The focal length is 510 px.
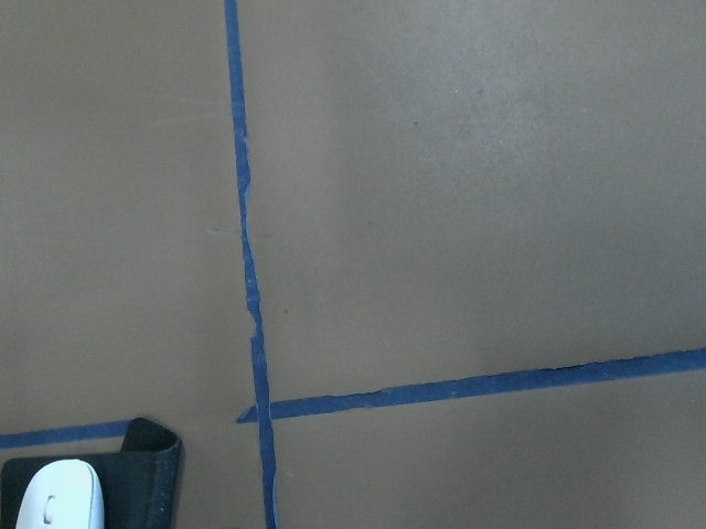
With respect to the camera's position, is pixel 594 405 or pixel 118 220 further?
pixel 118 220

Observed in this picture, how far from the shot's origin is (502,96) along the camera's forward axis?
0.30 meters

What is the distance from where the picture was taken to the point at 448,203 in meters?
0.30

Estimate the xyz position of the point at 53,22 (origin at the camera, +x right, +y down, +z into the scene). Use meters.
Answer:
(-0.243, -0.195, 0.410)

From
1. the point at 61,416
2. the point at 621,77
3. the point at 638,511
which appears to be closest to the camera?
the point at 638,511

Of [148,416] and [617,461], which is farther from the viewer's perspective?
[148,416]

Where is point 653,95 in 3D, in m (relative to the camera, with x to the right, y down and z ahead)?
(0.161, -0.090, 0.273)

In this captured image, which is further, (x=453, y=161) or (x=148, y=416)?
(x=148, y=416)

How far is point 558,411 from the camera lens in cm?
26.2

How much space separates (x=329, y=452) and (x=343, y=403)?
0.03 metres

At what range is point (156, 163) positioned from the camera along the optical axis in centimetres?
35.9

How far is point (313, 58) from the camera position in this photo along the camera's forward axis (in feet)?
1.10

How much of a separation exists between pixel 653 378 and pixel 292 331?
0.20 m

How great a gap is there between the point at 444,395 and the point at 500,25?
0.717ft

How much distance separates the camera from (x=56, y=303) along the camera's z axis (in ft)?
1.20

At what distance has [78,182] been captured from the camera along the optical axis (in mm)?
376

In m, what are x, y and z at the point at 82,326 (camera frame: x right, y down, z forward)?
(-0.190, 0.045, 0.355)

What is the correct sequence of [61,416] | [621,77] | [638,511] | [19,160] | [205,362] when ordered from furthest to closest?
[19,160] > [61,416] > [205,362] > [621,77] > [638,511]

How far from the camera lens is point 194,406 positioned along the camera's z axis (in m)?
0.32

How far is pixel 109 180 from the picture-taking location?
1.209 feet

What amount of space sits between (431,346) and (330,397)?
0.218ft

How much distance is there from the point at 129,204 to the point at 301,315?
15.5 centimetres

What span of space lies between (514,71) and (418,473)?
234 millimetres
